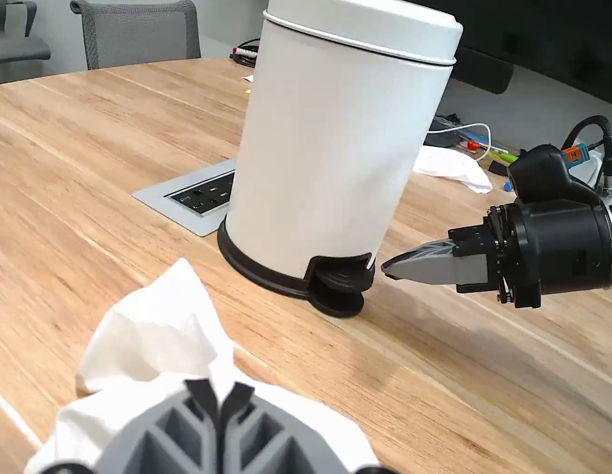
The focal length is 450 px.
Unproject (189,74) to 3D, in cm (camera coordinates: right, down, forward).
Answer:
(-28.1, -41.4, 108.8)

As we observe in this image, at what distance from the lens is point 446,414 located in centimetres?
36.9

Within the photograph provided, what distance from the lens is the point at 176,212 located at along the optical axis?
20.53 inches

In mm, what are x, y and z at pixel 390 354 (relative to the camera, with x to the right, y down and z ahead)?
(80, 106, 412)

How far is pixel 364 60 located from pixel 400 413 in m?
0.274

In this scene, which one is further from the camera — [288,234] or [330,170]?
[288,234]

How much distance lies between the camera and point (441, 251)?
0.376 meters

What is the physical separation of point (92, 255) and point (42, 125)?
36.0cm

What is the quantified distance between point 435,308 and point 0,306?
43.0cm

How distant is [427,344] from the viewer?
0.439 metres

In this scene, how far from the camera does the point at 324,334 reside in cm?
41.2

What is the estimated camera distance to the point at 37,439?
0.801 ft

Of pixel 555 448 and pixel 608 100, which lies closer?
pixel 555 448

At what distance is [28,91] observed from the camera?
2.466ft

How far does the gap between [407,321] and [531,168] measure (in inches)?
7.58

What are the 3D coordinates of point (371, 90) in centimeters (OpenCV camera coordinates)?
(5.1, -11.2, 35.0)

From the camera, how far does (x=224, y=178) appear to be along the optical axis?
631 millimetres

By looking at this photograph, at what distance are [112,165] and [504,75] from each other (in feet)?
2.937

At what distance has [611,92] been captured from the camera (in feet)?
3.133

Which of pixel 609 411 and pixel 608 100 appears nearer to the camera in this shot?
pixel 609 411

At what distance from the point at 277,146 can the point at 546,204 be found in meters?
0.214

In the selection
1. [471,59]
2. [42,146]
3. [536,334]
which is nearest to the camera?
[536,334]

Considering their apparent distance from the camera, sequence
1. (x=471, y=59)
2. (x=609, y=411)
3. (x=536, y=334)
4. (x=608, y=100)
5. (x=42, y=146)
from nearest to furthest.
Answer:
(x=609, y=411)
(x=536, y=334)
(x=42, y=146)
(x=608, y=100)
(x=471, y=59)
